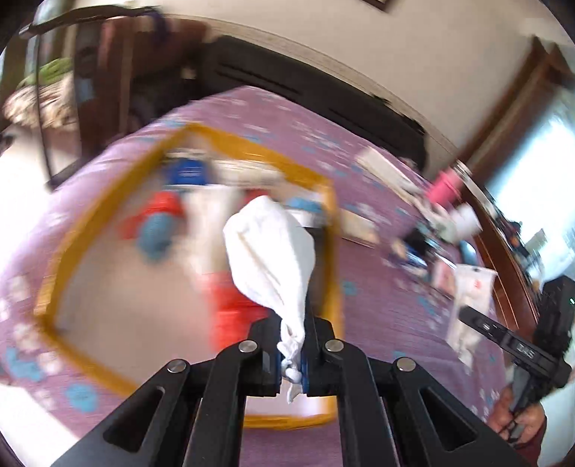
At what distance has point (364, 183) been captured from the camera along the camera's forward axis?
19.81 inches

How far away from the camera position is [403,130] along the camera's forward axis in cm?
144.1

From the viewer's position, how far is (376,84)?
4.616ft

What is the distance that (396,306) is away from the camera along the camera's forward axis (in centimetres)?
29.4

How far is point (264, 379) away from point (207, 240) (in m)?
0.14

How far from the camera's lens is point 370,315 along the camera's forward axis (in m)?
0.27

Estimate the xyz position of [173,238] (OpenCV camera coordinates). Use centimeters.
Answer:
(-11.4, 0.4, 21.1)

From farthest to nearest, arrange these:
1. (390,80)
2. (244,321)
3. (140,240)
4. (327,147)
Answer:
(390,80) → (327,147) → (140,240) → (244,321)

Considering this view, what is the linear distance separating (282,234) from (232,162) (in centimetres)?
20.2

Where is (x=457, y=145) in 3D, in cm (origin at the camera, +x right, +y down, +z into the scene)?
(152.2, -80.9, 155.2)

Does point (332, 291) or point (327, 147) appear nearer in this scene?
point (332, 291)

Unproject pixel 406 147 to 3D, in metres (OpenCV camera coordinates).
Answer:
(0.900, -0.662, 1.493)

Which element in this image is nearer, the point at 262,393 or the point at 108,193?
the point at 262,393

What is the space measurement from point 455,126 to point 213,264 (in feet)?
7.21

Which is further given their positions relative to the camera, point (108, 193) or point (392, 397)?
point (108, 193)

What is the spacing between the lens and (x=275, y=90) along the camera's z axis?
1.33 meters

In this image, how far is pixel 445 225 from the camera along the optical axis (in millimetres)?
511

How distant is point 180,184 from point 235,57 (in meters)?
1.55

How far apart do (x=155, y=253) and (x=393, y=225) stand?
0.42 m

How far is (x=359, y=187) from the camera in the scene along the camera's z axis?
0.47 meters

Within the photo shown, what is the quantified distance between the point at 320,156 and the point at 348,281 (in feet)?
1.02

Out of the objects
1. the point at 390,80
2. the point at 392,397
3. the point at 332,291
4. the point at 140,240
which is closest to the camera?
the point at 392,397

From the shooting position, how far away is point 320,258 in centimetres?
24.9
